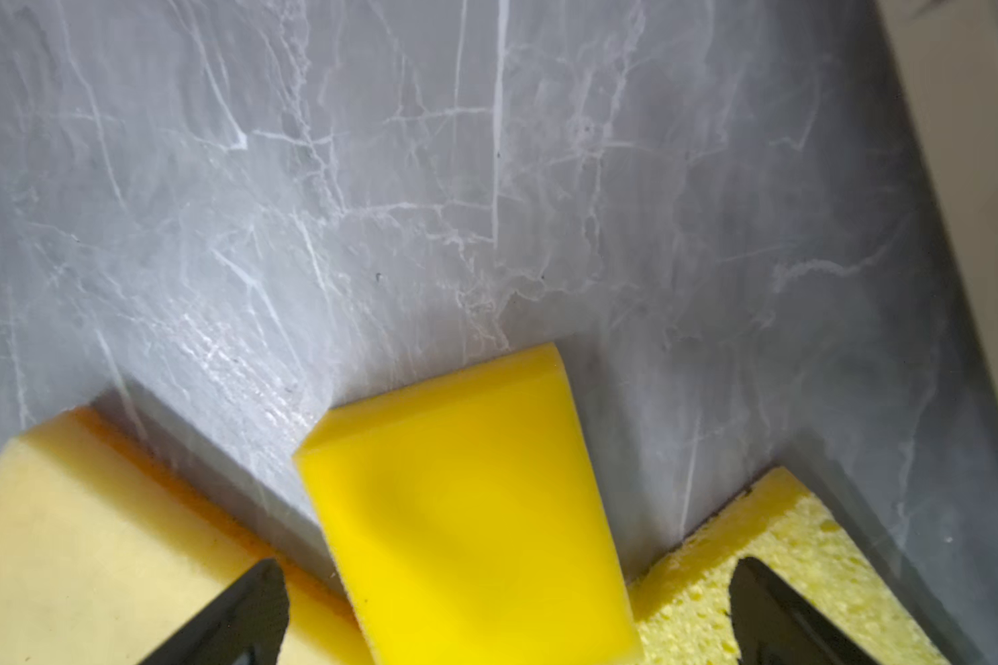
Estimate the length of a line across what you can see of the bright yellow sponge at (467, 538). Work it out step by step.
Actual size ≈ 7.4 cm
Opposite edges: (341, 576), (601, 499)
Size in the image = √((601 − 341)² + (576 − 499)²) = 271 px
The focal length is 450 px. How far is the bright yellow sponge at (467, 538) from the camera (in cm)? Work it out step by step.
Depth = focal length × actual size ÷ size in the image = 450 × 7.4 ÷ 271 = 12.3 cm
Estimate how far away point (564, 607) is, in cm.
12.5
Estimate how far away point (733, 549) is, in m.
0.136
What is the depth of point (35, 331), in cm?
12.9
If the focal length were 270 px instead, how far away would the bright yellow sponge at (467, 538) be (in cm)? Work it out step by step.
Depth = focal length × actual size ÷ size in the image = 270 × 7.4 ÷ 271 = 7.4 cm
